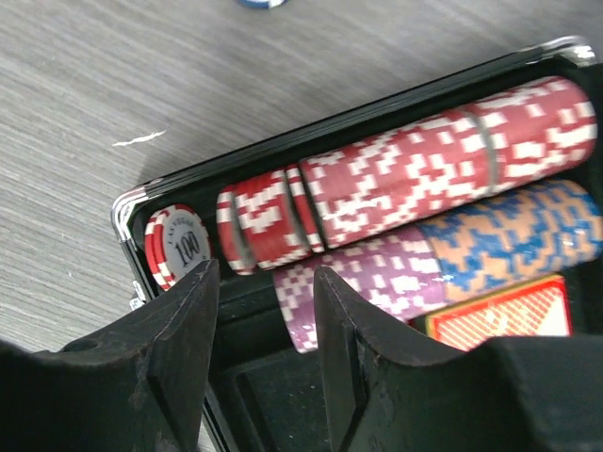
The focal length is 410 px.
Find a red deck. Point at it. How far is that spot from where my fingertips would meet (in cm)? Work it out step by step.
Where the fingertips would meet: pixel (263, 273), depth ~ 14.9 cm
Red deck: pixel (502, 314), depth ~ 19.4 cm
Ahead = object depth - fingertip depth = 19.4 - 14.9 = 4.5 cm
Right of the fingertips ~ 11.4 cm
Down from the fingertips ~ 2.5 cm
Distance = sqrt(ahead**2 + right**2 + down**2) = sqrt(4.5**2 + 11.4**2 + 2.5**2) = 12.5 cm
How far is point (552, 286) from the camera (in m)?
0.191
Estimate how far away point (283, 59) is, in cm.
18.8
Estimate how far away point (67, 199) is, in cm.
20.1
